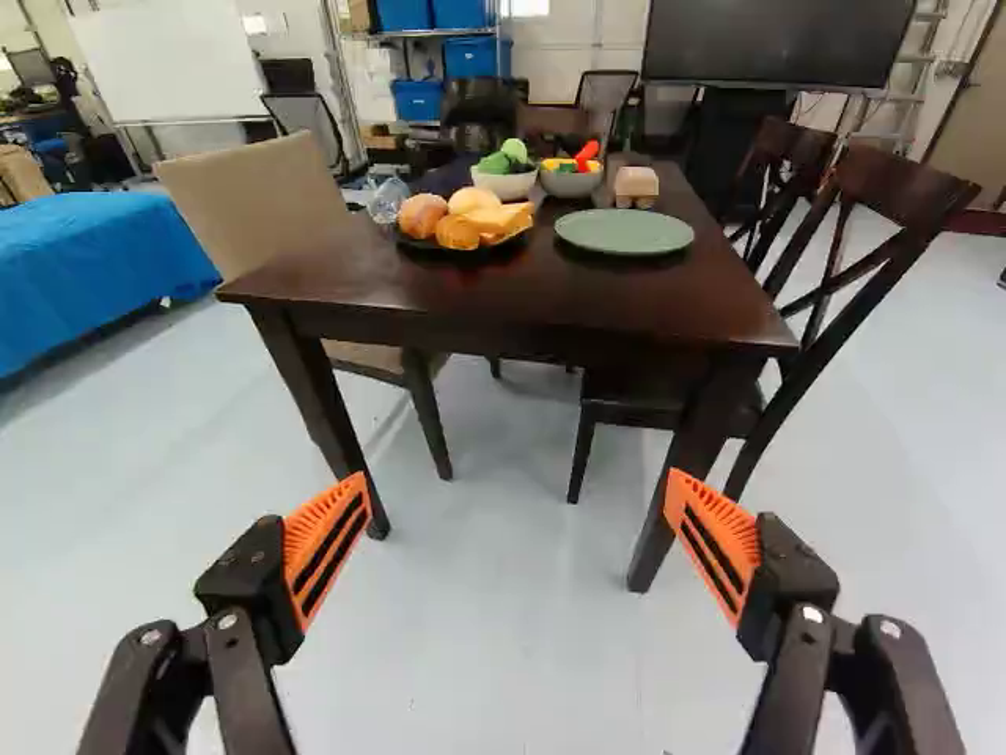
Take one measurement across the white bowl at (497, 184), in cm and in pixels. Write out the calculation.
Physical span: about 14.0 cm
Endpoints: (473, 184), (533, 185)
Apparent span = sqrt((533 - 473)^2 + (185 - 184)^2) = 60 px
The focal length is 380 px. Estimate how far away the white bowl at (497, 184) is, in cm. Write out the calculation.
Depth = focal length * physical span / apparent span = 380 * 14.0 / 60 = 88.7 cm
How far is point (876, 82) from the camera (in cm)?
231.4
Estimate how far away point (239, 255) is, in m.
0.830
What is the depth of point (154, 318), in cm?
189.3
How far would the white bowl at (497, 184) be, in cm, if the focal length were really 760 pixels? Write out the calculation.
Depth = focal length * physical span / apparent span = 760 * 14.0 / 60 = 177.3 cm
